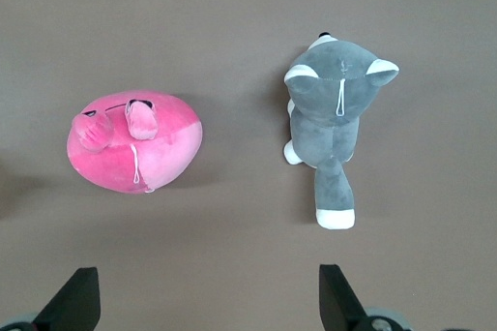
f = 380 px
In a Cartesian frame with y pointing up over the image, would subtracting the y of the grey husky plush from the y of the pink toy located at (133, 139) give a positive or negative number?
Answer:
Negative
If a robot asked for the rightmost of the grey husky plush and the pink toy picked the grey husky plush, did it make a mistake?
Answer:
No
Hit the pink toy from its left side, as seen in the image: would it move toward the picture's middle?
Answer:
Yes
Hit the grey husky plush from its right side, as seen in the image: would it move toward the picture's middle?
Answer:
Yes
